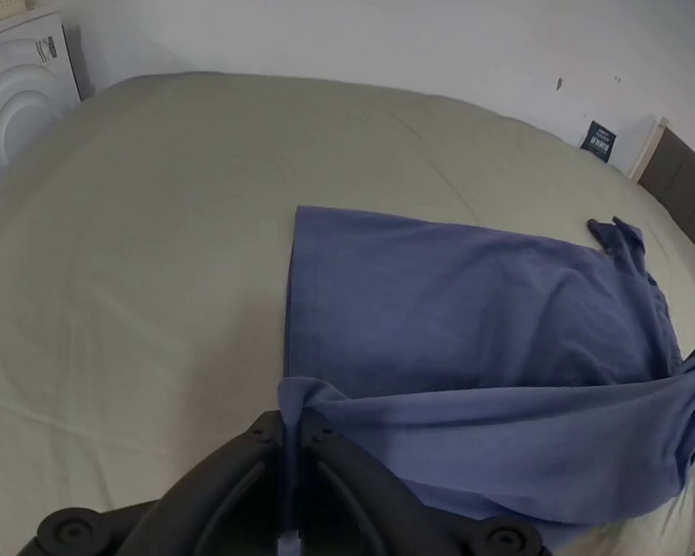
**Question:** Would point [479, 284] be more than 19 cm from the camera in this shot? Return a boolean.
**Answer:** true

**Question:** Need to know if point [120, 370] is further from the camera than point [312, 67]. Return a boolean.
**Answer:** false

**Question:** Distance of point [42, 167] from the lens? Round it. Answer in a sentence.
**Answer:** The distance from the camera to point [42, 167] is 30 cm.

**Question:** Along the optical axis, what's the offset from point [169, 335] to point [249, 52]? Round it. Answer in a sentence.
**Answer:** The depth offset of point [249, 52] relative to point [169, 335] is 50 cm.

